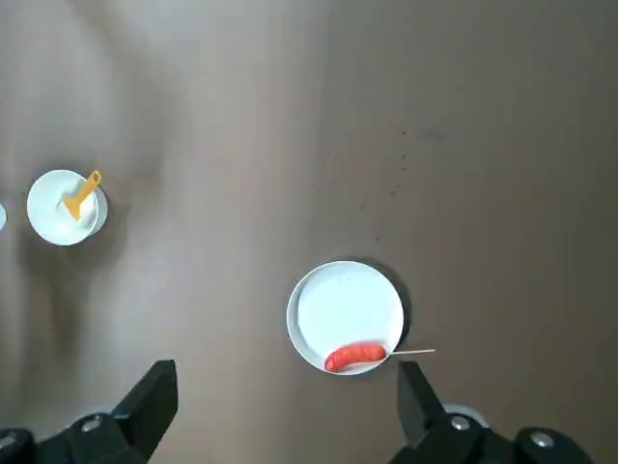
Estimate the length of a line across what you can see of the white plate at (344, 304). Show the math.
Real size ≈ 18.4 cm
Edge pixels: (288, 327), (398, 297)
Apparent size = √((398 − 288)² + (327 − 297)²) = 114 px
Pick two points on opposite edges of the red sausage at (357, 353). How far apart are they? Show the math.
Real size ≈ 9.4 cm
Edge pixels: (324, 363), (382, 347)
Apparent size = √((382 − 324)² + (363 − 347)²) = 60 px
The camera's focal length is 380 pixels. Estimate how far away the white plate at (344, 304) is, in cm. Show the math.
Depth = focal length × real size ÷ apparent size = 380 × 18.4 ÷ 114 = 61.3 cm
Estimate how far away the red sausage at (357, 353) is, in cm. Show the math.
Depth = focal length × real size ÷ apparent size = 380 × 9.4 ÷ 60 = 59.5 cm
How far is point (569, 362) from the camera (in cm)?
58.6
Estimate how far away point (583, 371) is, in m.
0.585
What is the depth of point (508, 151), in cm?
57.6
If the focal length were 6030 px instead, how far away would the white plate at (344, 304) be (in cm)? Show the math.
Depth = focal length × real size ÷ apparent size = 6030 × 18.4 ÷ 114 = 973.3 cm
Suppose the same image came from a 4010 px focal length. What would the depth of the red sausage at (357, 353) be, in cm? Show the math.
Depth = focal length × real size ÷ apparent size = 4010 × 9.4 ÷ 60 = 628.2 cm
